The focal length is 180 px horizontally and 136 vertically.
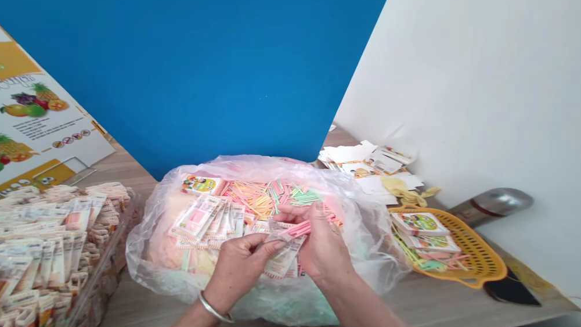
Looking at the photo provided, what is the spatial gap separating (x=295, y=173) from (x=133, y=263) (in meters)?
0.36

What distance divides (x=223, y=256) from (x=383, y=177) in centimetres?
62.5

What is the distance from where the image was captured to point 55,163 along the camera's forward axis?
1.661 ft

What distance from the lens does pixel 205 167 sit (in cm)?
40.9

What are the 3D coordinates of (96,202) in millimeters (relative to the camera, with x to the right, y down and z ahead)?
(-416, 111, 321)

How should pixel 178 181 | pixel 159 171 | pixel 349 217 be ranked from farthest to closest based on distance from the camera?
pixel 159 171
pixel 349 217
pixel 178 181

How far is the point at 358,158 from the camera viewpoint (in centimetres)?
76.1

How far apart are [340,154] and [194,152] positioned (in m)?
0.54

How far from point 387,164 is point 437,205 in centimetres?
25.1

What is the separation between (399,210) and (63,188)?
2.820 feet

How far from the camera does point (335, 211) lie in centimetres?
45.5

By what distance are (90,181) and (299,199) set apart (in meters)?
0.79

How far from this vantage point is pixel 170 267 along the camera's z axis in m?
0.30

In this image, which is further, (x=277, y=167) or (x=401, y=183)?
(x=401, y=183)

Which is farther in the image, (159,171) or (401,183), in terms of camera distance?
(401,183)

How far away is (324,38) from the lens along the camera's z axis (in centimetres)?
39.9

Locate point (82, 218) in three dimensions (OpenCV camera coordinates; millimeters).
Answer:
(-416, 146, 294)

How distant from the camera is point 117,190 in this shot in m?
0.38

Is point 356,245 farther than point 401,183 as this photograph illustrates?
No

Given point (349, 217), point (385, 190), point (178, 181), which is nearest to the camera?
point (178, 181)

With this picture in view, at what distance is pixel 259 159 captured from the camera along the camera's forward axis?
0.43 meters

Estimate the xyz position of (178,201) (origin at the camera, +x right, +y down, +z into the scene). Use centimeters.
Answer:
(-24.5, 11.0, 36.5)

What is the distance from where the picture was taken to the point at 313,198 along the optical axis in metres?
0.46
